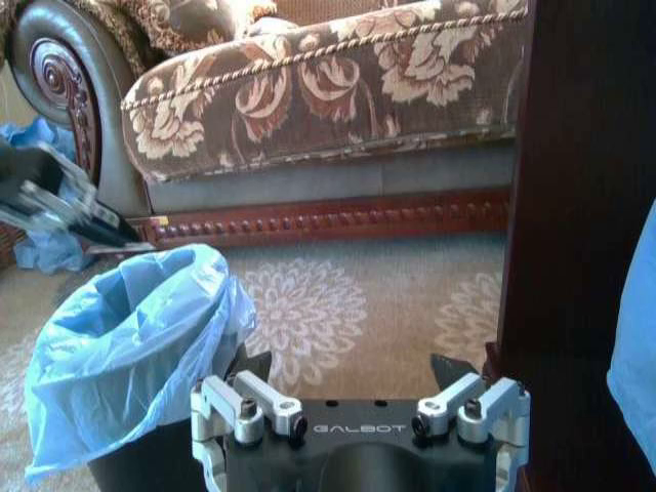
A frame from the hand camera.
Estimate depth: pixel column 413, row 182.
33.1 inches
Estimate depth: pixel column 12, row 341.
35.2 inches
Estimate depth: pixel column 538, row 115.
17.0 inches
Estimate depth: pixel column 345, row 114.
28.4 inches
